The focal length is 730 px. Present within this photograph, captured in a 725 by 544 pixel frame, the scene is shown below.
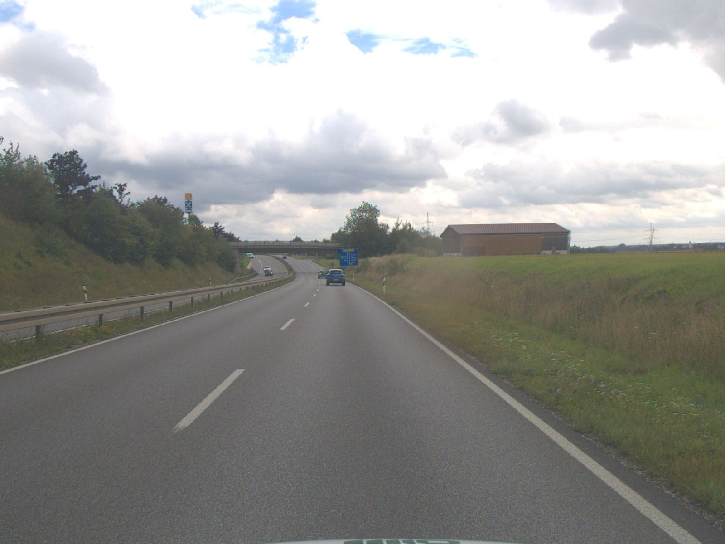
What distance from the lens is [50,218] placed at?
67.6 m

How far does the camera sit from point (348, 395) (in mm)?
8950

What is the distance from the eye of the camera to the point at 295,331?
18360 mm

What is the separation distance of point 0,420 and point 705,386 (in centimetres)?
912

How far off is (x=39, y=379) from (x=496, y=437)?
7007 mm

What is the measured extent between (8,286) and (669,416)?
1775 inches

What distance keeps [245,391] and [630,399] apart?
463 cm

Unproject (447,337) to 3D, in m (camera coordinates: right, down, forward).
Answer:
(1.95, 1.45, 16.87)

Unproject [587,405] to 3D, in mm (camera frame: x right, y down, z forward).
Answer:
(2576, 1454, 8381)

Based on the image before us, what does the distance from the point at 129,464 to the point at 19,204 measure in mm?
63615

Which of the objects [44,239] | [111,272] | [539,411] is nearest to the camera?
[539,411]

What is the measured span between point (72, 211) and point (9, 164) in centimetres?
648

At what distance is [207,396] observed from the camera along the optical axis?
351 inches

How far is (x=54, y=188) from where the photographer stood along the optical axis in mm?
67327

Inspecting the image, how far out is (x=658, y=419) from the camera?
744 centimetres

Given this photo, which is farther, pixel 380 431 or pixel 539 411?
pixel 539 411

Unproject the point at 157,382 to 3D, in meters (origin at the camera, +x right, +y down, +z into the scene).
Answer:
(-2.84, 1.45, 10.13)

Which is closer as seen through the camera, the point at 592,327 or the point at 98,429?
the point at 98,429

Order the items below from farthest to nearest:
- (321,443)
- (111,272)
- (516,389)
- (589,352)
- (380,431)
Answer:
(111,272), (589,352), (516,389), (380,431), (321,443)

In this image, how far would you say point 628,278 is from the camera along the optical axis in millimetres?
20680

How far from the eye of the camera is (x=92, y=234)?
7317 centimetres

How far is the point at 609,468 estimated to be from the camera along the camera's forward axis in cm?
573

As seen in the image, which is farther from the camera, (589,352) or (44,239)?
(44,239)
